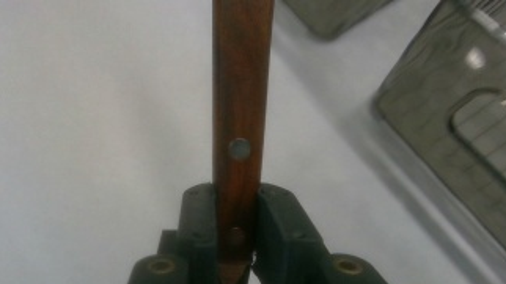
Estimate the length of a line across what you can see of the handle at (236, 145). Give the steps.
Actual size ~ 1.2 cm
Edge pixels: (214, 145), (263, 145)
Apparent size = 263 - 214 = 49 px
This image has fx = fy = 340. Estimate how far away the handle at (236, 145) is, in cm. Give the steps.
Depth = focal length * actual size / apparent size = 340 * 1.2 / 49 = 8.3 cm
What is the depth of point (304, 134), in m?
0.186
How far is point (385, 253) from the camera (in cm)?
16.7
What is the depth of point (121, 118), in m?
0.198
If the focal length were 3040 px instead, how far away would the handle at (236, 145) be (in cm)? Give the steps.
Depth = focal length * actual size / apparent size = 3040 * 1.2 / 49 = 74.4 cm
